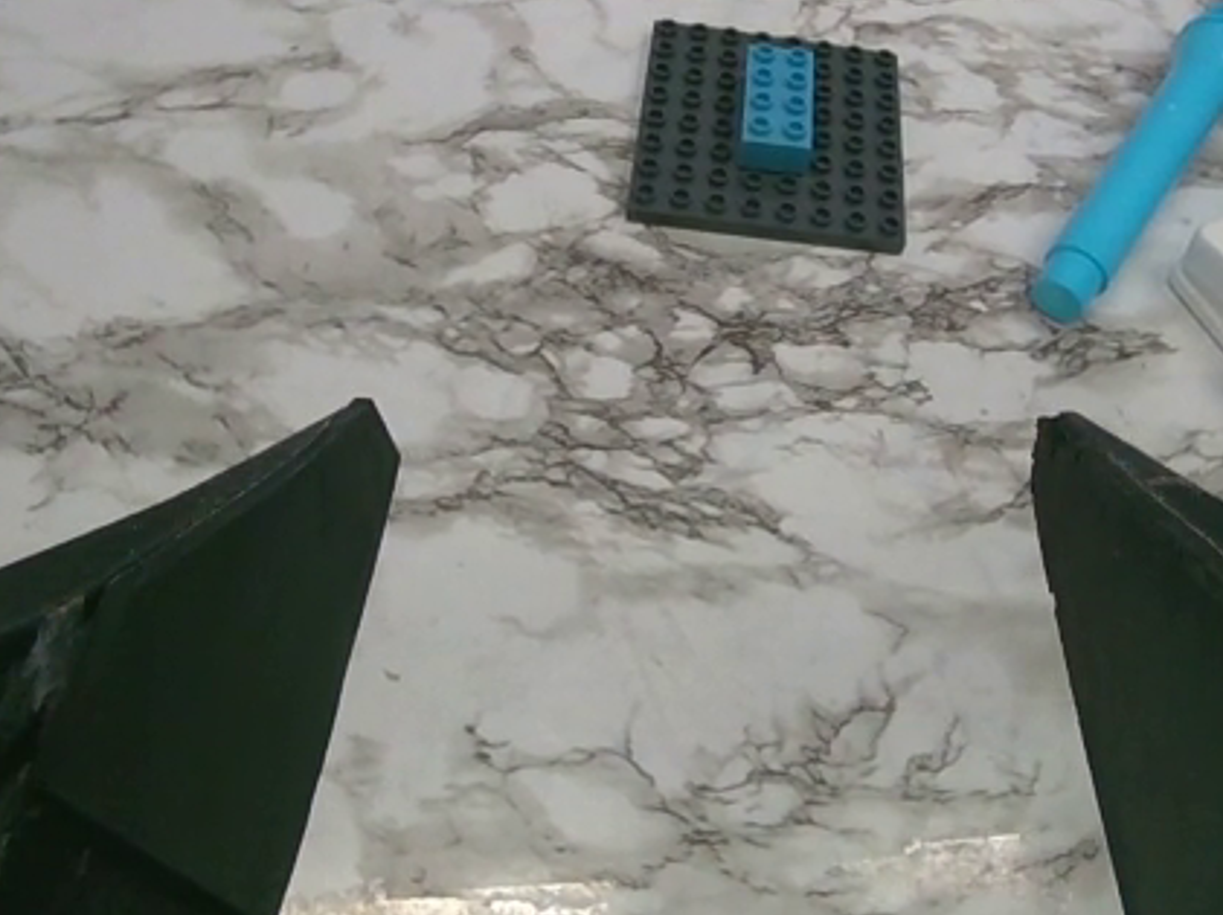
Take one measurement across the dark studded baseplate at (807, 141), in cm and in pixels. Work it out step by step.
Physical span ≈ 12.7 cm
Opposite edges: (640, 120), (902, 154)
Span in pixels = √((902 − 640)² + (154 − 120)²) = 264 px
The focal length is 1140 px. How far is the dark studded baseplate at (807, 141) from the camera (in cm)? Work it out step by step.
Depth = focal length × physical span / span in pixels = 1140 × 12.7 / 264 = 54.8 cm
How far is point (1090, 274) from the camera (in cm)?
50.2
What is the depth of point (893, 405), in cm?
47.9
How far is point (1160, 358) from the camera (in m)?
0.513
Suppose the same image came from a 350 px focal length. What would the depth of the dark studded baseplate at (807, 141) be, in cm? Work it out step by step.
Depth = focal length × physical span / span in pixels = 350 × 12.7 / 264 = 16.8 cm
